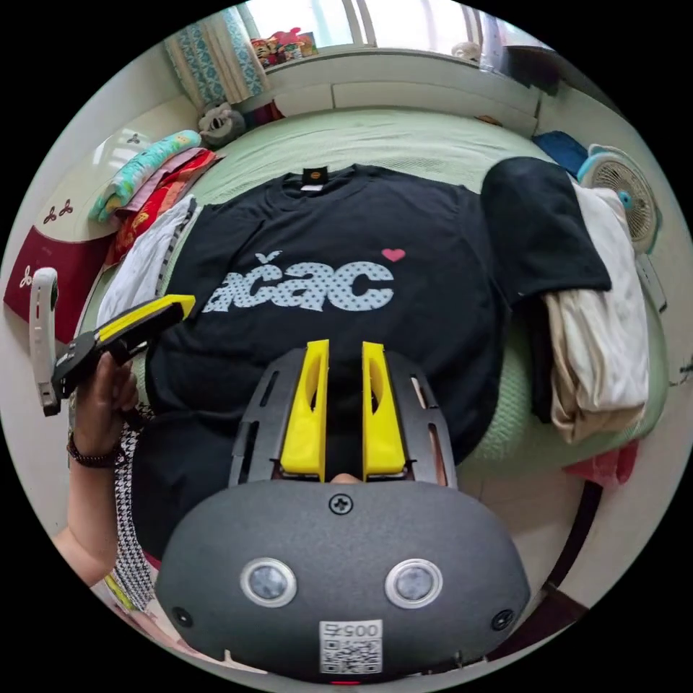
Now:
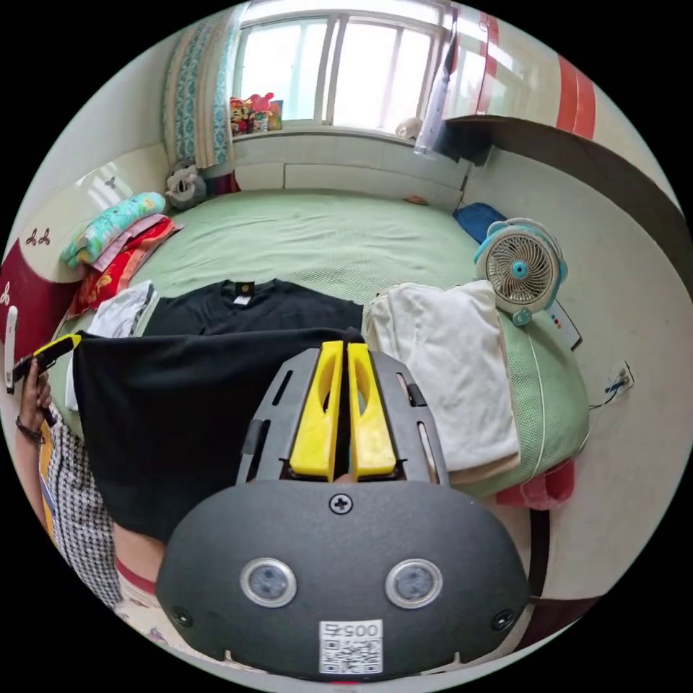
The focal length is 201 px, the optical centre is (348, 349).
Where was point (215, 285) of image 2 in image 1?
[274, 181]
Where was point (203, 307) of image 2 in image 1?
[260, 203]
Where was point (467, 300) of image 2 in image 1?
[604, 203]
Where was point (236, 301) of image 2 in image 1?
[304, 188]
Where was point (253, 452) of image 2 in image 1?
on the gripper
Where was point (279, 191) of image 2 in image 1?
[329, 111]
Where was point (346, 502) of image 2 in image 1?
on the gripper
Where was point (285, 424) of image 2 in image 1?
moved
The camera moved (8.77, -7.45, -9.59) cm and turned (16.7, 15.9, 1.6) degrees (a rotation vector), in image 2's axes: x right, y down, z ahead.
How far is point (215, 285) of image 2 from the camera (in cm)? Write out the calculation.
Same point in image 1: (274, 181)
Lens distortion: too large to triangulate
Depth by eye ≈ 42.4 cm
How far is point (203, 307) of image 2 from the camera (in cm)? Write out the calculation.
Same point in image 1: (260, 203)
Lens distortion: too large to triangulate
Depth by eye ≈ 39.1 cm
